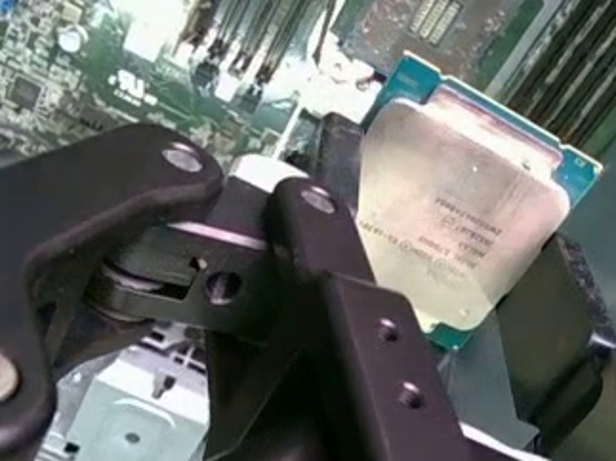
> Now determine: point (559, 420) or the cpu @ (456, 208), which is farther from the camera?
The cpu @ (456, 208).
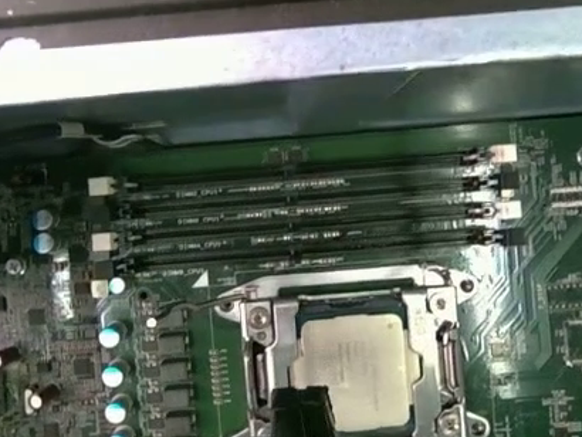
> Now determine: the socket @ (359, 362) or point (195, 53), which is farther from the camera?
The socket @ (359, 362).
